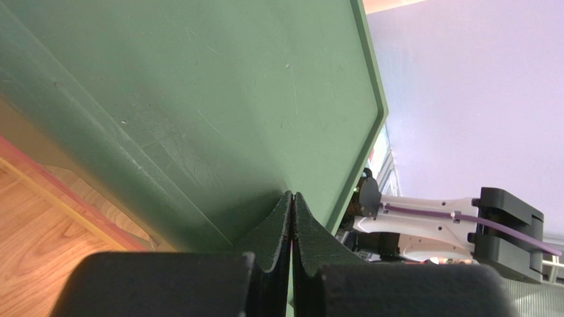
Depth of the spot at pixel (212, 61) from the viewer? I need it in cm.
10.7 cm
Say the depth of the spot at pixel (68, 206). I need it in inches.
10.4 in
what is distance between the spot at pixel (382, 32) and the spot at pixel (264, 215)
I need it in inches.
26.2 in
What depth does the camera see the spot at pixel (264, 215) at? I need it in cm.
13.5 cm
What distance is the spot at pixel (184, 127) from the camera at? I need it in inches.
3.9 in
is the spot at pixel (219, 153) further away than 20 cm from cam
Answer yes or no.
no
